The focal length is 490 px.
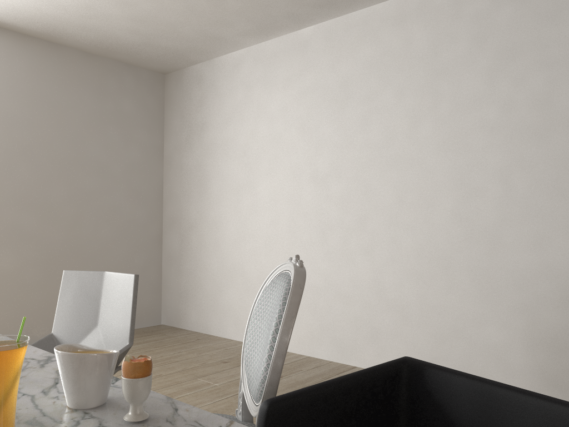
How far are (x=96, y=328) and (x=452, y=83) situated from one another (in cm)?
231

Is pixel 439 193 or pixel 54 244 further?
pixel 54 244

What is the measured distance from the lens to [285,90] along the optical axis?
3.71 m

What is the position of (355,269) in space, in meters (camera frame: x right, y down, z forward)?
(0.47, 0.37, 3.27)

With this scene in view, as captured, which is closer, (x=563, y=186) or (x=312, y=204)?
(x=563, y=186)

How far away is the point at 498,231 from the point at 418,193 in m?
0.52

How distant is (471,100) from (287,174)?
4.61ft

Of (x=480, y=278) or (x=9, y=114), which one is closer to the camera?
(x=480, y=278)

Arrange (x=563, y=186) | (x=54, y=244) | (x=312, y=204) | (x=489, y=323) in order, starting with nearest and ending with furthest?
(x=563, y=186) < (x=489, y=323) < (x=312, y=204) < (x=54, y=244)

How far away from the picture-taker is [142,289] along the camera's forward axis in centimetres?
450

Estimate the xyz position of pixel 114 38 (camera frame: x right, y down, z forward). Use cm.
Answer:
(-132, -136, 383)

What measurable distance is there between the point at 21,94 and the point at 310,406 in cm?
364

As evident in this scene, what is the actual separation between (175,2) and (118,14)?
47 cm

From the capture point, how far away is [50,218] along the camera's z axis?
388cm

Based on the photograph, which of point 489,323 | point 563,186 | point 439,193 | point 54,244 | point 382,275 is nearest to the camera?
point 563,186

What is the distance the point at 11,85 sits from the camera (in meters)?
3.68

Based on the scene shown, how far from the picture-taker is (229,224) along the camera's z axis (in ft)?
13.4

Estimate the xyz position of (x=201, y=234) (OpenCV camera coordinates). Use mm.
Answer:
(-720, 187, 4299)

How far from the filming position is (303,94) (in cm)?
360

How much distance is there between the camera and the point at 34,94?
12.5ft

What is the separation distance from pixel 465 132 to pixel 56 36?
3.10 m

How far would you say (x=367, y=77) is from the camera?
3251 mm

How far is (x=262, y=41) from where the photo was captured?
3.88 meters
